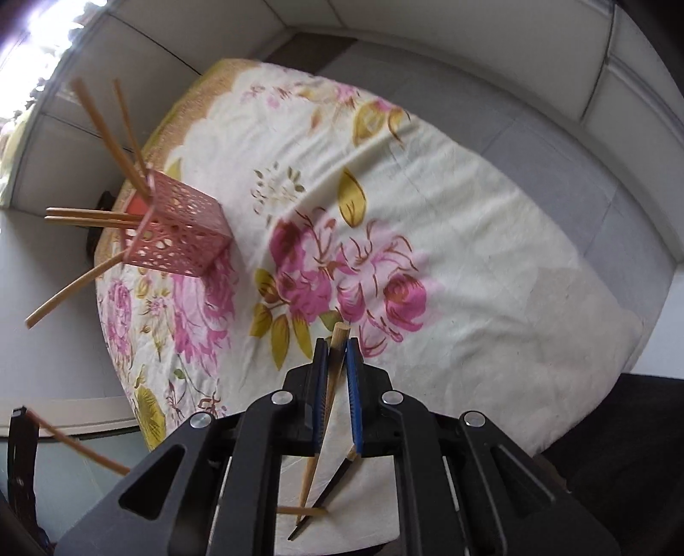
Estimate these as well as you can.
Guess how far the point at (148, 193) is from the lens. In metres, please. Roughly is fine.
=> 0.17 m from the camera.
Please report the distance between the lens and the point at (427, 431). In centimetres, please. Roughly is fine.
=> The depth is 6 cm.
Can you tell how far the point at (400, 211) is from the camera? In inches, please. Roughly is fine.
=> It's 7 in away.
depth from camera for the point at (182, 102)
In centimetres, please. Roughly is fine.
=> Its depth is about 39 cm.
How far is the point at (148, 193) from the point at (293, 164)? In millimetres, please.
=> Somewhere around 140 mm.
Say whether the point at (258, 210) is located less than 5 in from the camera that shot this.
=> No
